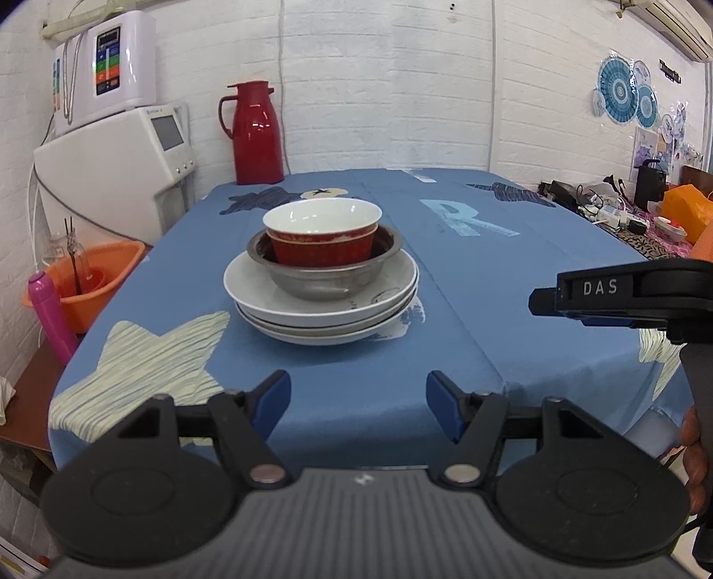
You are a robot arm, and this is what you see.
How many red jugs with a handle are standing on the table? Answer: Just one.
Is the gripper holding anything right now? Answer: No, the gripper isn't holding or touching anything.
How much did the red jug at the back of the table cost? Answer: Can't tell from the photo.
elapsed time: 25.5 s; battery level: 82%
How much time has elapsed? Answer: The elapsed time is 25.5 s.
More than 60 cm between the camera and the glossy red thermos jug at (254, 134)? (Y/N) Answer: Y
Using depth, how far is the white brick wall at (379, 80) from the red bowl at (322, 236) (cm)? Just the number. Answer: 82.5
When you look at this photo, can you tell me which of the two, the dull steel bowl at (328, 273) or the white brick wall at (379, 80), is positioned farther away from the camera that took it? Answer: white brick wall
